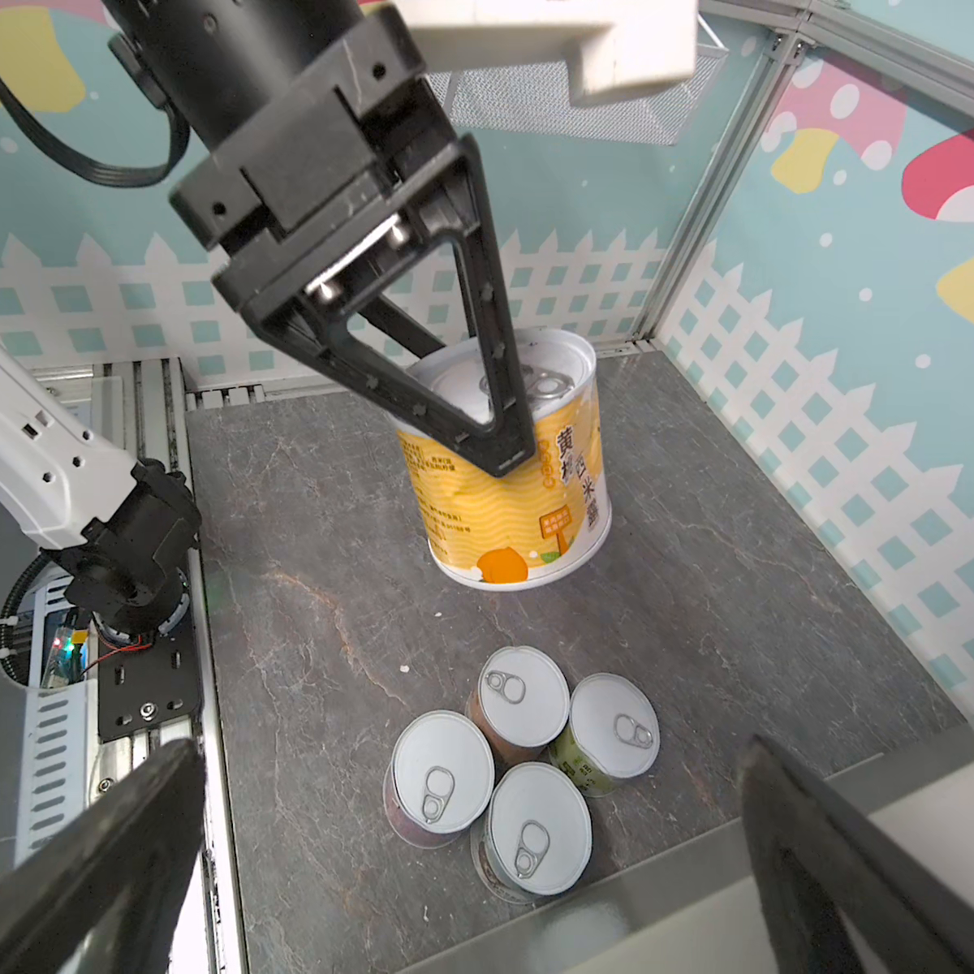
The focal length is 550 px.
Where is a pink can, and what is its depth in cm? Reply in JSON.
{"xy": [442, 762], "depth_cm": 39.4}
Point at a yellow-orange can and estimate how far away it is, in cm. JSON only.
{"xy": [518, 529], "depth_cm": 17.9}
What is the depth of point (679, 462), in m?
0.734
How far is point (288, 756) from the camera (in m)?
0.430
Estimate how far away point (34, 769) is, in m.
0.394
